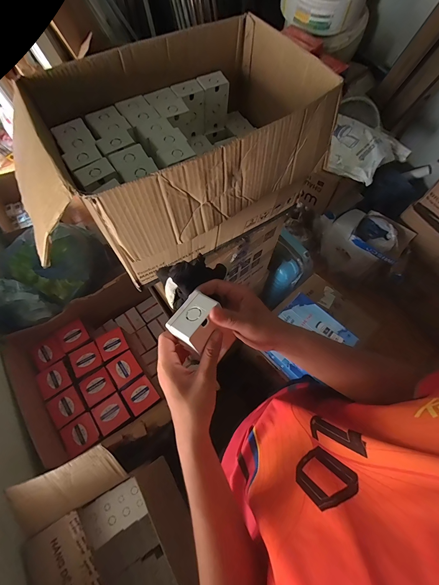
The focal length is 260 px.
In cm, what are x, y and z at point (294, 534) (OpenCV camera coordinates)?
(7.0, 22.5, 24.6)

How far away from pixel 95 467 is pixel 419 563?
743 millimetres

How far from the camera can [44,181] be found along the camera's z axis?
36.2 centimetres

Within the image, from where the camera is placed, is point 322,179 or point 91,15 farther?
point 91,15

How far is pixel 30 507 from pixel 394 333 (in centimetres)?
181.8

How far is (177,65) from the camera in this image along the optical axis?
55.0 centimetres

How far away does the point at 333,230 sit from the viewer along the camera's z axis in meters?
1.554

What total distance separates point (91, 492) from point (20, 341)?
2.331 ft

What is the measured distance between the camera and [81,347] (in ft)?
3.835

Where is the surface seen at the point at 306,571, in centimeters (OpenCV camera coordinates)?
(6.8, 21.8, 20.7)

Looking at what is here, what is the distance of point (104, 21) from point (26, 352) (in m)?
1.972

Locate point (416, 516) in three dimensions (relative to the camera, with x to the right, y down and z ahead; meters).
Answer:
(0.142, 0.162, 0.191)

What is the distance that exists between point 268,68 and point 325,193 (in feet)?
3.088

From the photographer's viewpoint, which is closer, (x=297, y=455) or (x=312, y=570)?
(x=312, y=570)

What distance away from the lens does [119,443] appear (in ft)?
2.961

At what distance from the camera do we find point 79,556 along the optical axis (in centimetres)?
65.8

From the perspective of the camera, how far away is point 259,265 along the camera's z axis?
2.814ft

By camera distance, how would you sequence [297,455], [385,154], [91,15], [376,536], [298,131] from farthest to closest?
[91,15], [385,154], [298,131], [297,455], [376,536]

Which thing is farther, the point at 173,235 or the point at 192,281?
the point at 173,235

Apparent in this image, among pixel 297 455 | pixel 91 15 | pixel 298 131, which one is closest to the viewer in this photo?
pixel 297 455

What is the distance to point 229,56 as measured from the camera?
600mm

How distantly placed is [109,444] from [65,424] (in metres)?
0.253

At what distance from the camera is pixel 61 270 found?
3.565 feet
